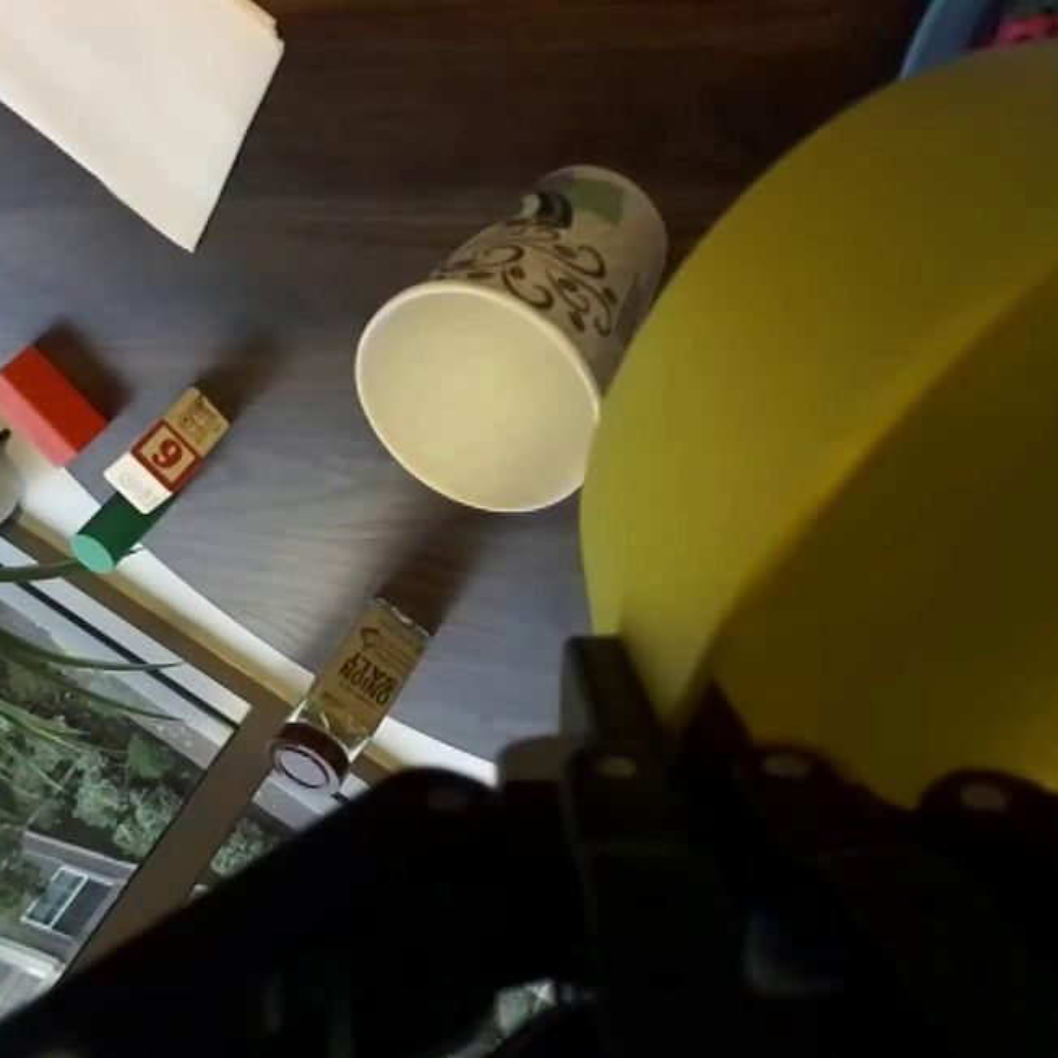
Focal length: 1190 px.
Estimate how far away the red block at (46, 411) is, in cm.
62.1
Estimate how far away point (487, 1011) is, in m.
0.124
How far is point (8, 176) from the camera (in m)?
0.572
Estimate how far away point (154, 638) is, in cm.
112.6
